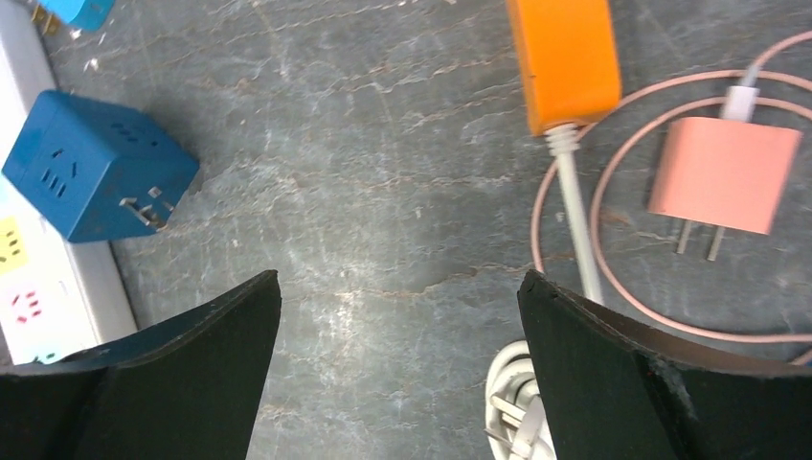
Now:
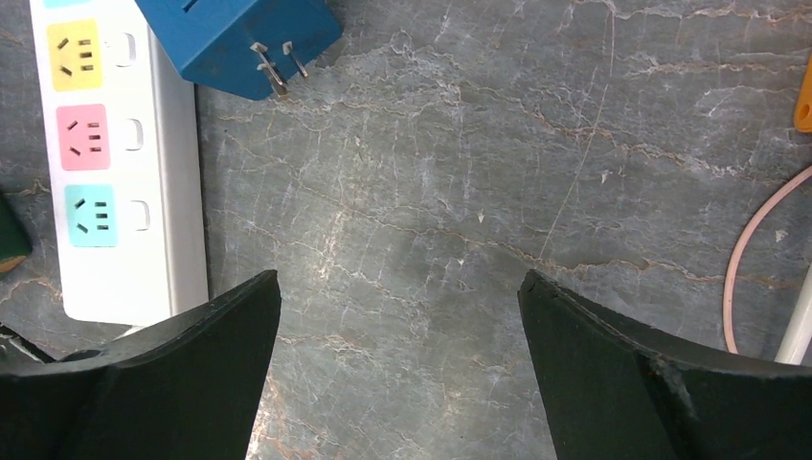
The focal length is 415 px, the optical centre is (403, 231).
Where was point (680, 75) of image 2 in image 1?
[442, 119]
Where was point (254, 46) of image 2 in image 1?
[122, 202]
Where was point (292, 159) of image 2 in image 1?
[193, 271]
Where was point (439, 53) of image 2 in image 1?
[271, 157]
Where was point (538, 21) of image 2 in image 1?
[331, 112]
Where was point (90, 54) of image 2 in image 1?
[16, 241]
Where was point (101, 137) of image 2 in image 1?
[39, 301]
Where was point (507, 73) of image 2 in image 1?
[322, 157]
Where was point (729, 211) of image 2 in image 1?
[516, 209]
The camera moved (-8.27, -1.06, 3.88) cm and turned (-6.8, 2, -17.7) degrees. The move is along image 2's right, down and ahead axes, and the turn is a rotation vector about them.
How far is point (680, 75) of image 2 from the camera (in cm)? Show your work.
Same point in image 1: (442, 119)
Lens distortion: small
Without the rotation = (442, 119) rotated by (6.8, -2, 17.7) degrees = (470, 81)
Disparity in x = 470 - 680 = -210 px
Pixels from centre = 470 - 403 = 67 px
Depth = (focal length * move right - pixels from centre * move ahead) / disparity = (415 * (-8.27) - 67 * 3.88) / (-210) = (-3432.05 - 259.96) / (-210) = -3692.01 / (-210) = 17.6 cm
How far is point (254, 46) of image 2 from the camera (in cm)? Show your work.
Same point in image 1: (122, 202)
Lens distortion: small
Without the rotation = (122, 202) rotated by (6.8, -2, 17.7) degrees = (123, 60)
Disparity in x = 123 - 254 = -131 px
Pixels from centre = 123 - 403 = -280 px
Depth = (focal length * move right - pixels from centre * move ahead) / disparity = (415 * (-8.27) - (-280) * 3.88) / (-131) = (-3432.05 - (-1086.4)) / (-131) = -2345.65 / (-131) = 17.9 cm
